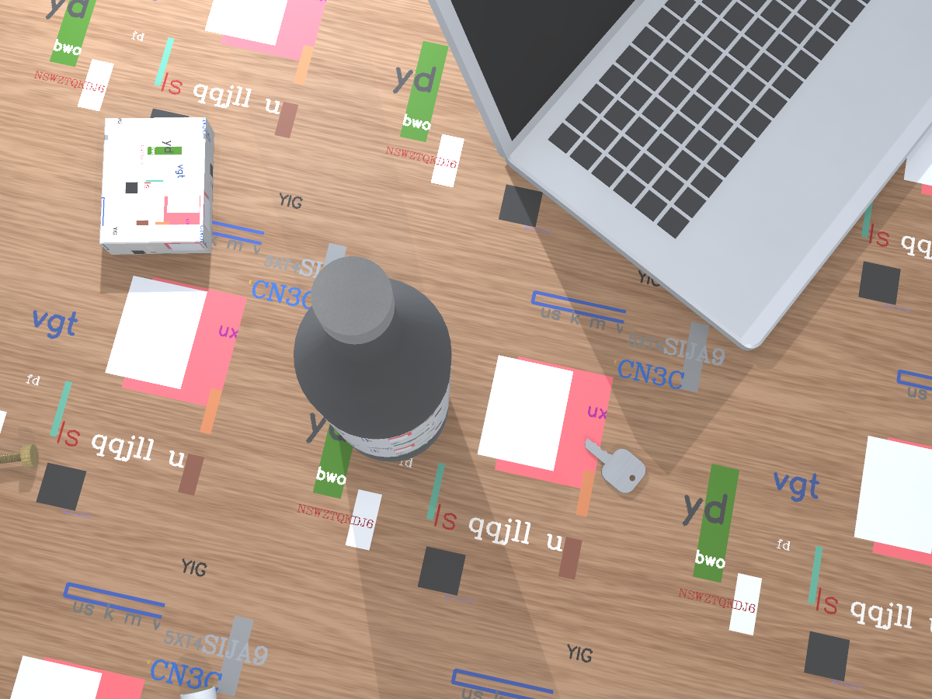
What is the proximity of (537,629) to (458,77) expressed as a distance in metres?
0.382

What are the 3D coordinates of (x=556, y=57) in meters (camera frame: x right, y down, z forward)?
(0.061, -0.195, 0.666)

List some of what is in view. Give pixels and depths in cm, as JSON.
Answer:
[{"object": "box", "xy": [157, 186], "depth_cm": 65.9}]

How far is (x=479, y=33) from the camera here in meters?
0.598

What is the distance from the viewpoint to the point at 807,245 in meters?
0.677

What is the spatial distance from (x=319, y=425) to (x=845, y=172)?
15.72 inches

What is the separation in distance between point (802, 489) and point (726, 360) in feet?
0.322

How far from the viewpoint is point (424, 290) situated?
67.7 centimetres

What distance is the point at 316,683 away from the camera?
62.7 cm

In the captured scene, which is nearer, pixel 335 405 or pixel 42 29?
pixel 335 405

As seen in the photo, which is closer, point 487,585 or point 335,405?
point 335,405

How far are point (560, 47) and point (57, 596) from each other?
1.585 ft

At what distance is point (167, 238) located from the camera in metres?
0.652

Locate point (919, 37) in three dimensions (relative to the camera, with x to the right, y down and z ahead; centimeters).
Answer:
(32.3, -22.2, 70.8)

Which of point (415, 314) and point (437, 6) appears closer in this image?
point (415, 314)

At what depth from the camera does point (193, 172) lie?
0.661 m

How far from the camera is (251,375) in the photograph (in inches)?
26.10

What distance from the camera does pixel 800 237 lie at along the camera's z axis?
2.225ft
